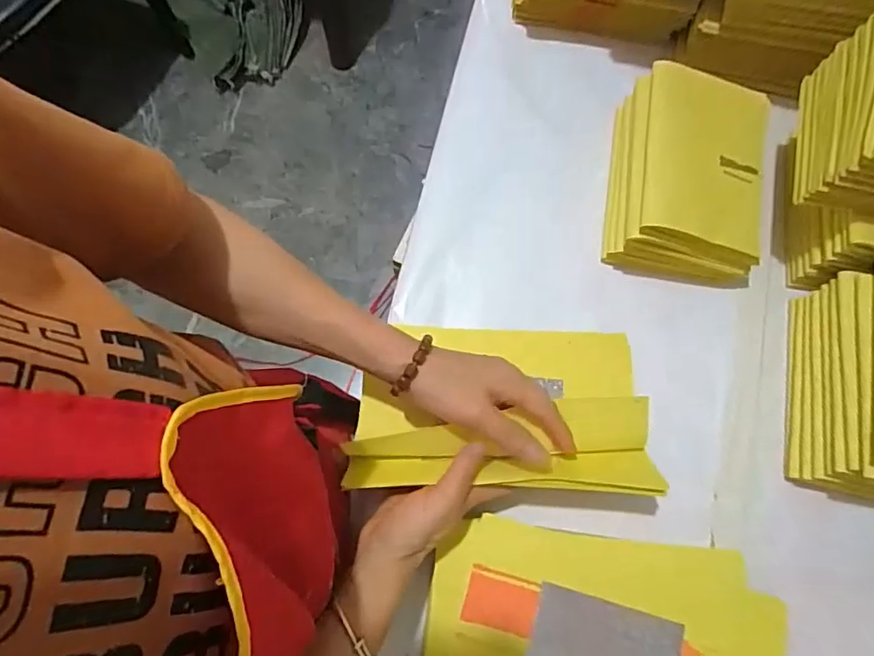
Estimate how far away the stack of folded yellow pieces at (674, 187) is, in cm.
47.4
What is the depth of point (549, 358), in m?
0.38
